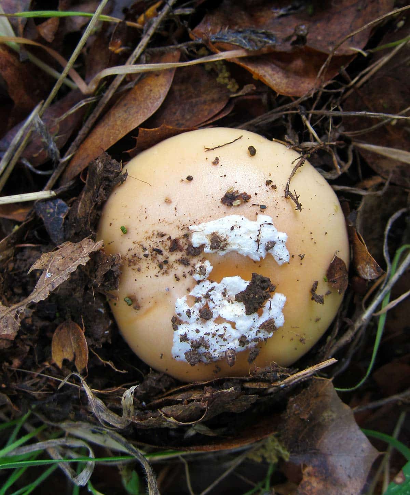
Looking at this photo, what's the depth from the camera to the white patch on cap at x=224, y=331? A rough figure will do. About 7 in.
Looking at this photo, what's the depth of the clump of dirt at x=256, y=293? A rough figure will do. About 7 in.
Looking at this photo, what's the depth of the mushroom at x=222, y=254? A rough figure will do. About 7 in.
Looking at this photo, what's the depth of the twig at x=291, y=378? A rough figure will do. About 8 in.
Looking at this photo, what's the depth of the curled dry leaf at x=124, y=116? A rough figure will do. About 8 in.
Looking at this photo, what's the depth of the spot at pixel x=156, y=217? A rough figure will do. About 7 in.
